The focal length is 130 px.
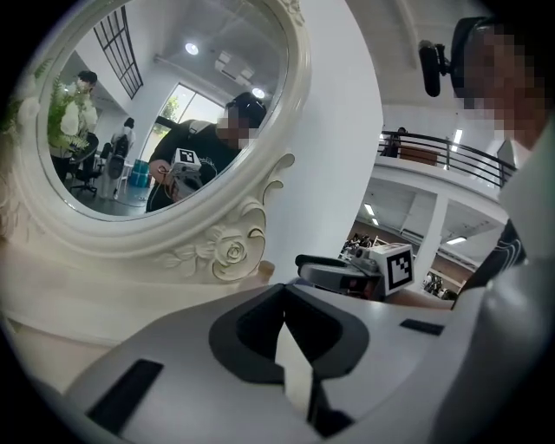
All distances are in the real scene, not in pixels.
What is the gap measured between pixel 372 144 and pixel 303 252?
82.3 centimetres

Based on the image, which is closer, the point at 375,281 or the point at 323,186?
the point at 375,281

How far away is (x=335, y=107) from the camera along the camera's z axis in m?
0.341

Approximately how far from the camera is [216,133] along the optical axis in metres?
0.183

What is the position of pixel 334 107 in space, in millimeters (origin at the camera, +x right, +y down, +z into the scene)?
(191, -392, 338)

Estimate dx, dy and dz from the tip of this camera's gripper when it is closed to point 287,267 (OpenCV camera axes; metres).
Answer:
(0.027, 0.118, 0.365)

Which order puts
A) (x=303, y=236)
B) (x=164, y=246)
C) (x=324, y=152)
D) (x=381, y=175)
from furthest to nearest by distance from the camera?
(x=381, y=175) > (x=303, y=236) > (x=324, y=152) > (x=164, y=246)

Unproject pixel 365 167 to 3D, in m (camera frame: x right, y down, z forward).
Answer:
(0.532, -0.332, 0.676)

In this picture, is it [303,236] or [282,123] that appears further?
[303,236]

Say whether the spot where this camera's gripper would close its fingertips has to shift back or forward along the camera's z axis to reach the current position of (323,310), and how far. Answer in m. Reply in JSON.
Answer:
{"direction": "back", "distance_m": 0.046}

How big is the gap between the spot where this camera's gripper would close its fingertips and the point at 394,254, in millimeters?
175

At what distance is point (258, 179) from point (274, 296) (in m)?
0.192

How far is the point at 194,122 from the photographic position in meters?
0.162

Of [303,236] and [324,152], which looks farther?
[303,236]

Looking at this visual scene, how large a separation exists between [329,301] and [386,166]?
3.624 m

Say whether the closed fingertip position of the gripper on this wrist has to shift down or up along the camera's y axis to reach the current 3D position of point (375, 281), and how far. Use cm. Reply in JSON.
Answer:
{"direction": "down", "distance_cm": 3.9}

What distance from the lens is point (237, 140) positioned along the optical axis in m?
0.200

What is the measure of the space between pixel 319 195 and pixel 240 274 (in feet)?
1.175

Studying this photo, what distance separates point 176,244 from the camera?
6.94 inches

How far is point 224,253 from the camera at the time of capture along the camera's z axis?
22.9 centimetres

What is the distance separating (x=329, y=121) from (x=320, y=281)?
459 mm

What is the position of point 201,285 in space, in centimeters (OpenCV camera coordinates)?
(-15.9, 13.2, 23.3)

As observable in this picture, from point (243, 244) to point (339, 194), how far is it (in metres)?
0.481

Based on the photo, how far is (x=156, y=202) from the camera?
0.161 meters

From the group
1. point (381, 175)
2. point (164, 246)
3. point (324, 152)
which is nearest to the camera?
point (164, 246)

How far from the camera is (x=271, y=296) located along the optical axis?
90 mm

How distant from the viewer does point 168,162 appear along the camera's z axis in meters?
0.161
